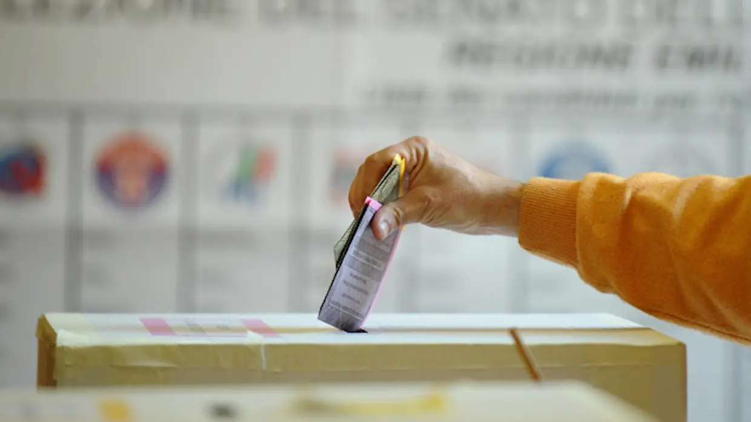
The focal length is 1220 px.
sensor-to-folded ballot paper at (362, 260) distance - 42 inches
camera depth of pixel (109, 362) - 39 inches
lens-to-pixel (499, 225) distance - 48 inches
depth of pixel (622, 201) - 42 inches
